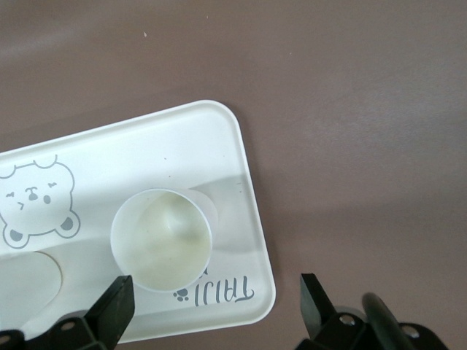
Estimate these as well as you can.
Query: Would the horizontal pixel coordinate of the centre be larger than that of the cup?
Result: yes
Query: To bring the cup and the gripper together by moving only the cup, which way should it go in the camera view: right or left?
Result: right
